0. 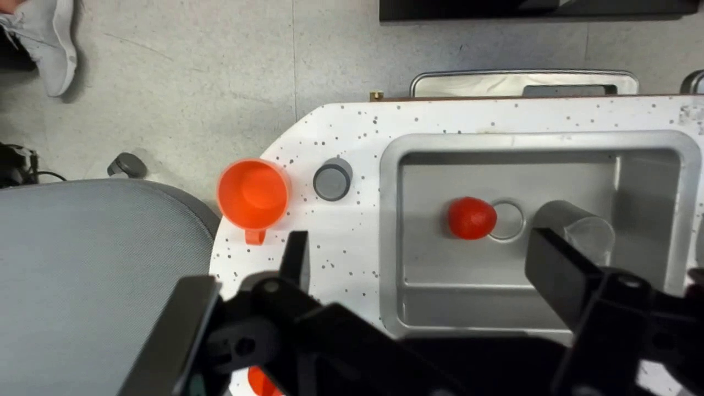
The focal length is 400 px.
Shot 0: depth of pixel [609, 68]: 78.8 centimeters
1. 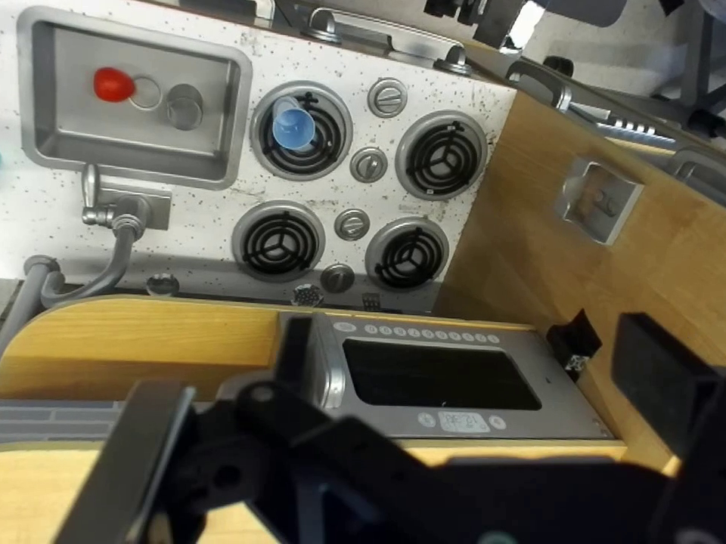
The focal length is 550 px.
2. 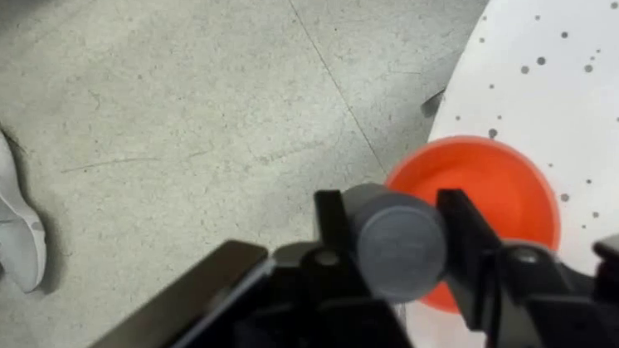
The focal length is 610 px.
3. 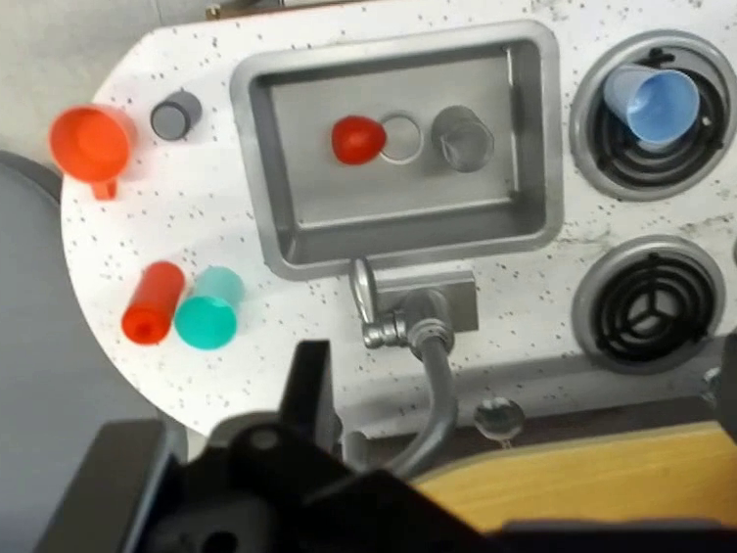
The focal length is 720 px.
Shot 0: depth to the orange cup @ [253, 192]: 34.8 centimeters
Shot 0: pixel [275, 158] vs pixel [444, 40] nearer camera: pixel [275, 158]
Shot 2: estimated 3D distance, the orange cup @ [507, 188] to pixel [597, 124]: 4.9 centimeters
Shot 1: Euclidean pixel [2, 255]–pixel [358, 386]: 51.7 centimeters
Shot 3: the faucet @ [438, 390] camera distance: 47.2 centimeters
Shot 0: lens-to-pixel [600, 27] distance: 77.6 centimeters
